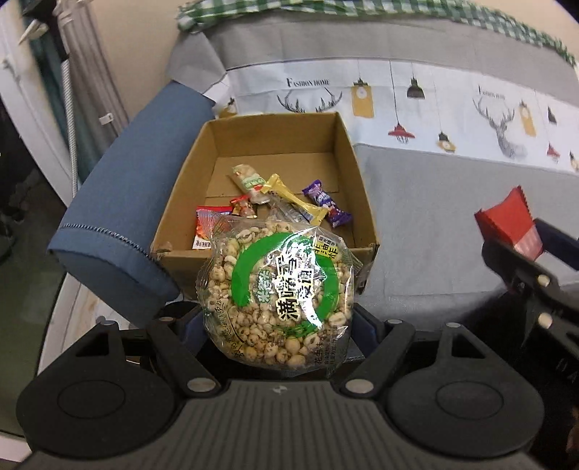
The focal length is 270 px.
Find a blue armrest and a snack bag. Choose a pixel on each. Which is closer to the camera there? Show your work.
Blue armrest: at (103, 237), depth ≈ 30.5 cm
Snack bag: at (276, 284), depth ≈ 12.6 cm
Compare the depths: 12.6 < 30.5
Closer: snack bag
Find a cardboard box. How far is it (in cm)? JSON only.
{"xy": [302, 147], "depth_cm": 56.7}
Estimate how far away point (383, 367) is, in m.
0.066
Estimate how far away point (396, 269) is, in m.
0.421
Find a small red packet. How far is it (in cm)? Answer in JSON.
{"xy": [509, 222], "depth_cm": 12.3}
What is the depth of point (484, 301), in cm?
35.8
